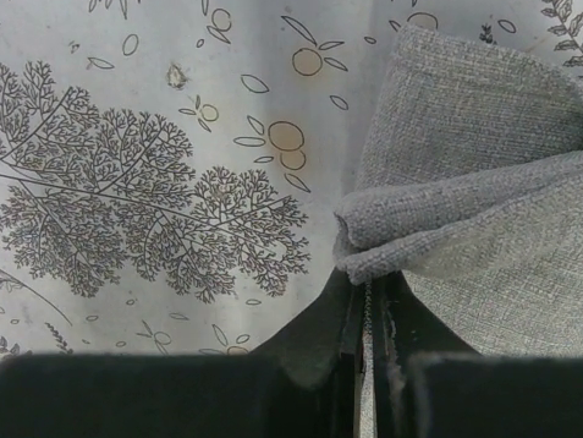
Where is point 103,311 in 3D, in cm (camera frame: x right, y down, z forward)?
(-7.3, 3.6, 22.2)

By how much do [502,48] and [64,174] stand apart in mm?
149

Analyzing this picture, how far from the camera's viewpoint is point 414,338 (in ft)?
0.273

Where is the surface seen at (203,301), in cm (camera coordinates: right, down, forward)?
(-3.2, 3.1, 20.5)

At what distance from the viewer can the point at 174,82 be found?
0.539ft

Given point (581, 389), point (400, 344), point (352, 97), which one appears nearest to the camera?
point (581, 389)

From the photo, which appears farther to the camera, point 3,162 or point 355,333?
point 3,162

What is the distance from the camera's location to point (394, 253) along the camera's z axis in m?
0.128

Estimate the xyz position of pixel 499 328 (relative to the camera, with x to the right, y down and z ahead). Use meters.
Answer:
(0.066, 0.035, 0.161)

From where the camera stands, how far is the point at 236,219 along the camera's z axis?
0.183 m

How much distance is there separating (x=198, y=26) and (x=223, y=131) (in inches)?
1.24

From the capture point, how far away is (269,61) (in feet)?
0.500

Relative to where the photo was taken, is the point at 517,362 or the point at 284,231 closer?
the point at 517,362

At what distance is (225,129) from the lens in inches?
6.58

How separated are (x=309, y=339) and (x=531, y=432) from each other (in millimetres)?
58

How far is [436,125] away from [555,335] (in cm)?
7.8

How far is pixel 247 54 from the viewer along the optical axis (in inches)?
6.03

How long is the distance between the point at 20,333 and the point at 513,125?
0.215 m

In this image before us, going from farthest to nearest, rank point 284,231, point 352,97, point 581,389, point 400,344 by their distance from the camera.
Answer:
point 284,231 → point 352,97 → point 400,344 → point 581,389

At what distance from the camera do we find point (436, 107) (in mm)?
141

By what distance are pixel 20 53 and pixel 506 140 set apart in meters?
0.149

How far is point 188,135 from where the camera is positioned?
17.2cm
